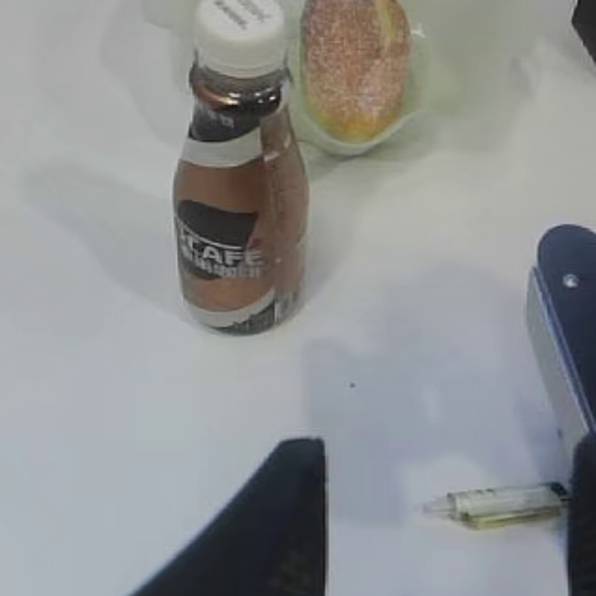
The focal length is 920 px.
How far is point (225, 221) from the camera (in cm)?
37.4
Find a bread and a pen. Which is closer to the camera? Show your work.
Bread: pixel (354, 56), depth ≈ 49.3 cm
Pen: pixel (497, 501), depth ≈ 40.1 cm
Depths: 40.1 < 49.3
Closer: pen
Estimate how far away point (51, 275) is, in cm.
44.3
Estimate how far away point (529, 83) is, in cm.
59.1
